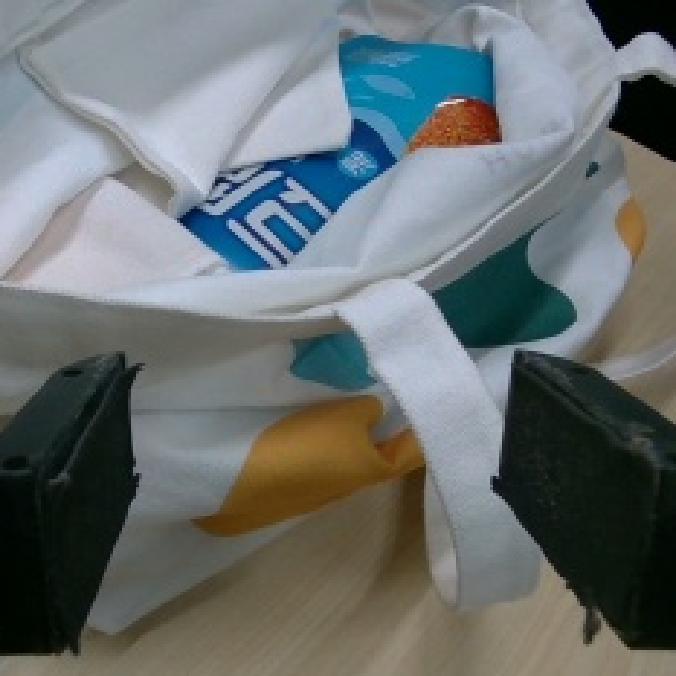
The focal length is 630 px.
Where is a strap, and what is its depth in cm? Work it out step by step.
Position in the image: (480, 546)
Edges: (389, 279), (503, 598)
Span in pixels = √((503 - 389)² + (598 - 279)²) = 339 px
True span ≈ 8.7 cm
Distance = focal length · true span / span in pixels = 630 · 8.7 / 339 = 16.2 cm
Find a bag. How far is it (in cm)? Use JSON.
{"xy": [18, 129], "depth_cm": 20.6}
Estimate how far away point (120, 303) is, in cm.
13.5
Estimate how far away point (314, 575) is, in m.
0.228
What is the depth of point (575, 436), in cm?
8.3
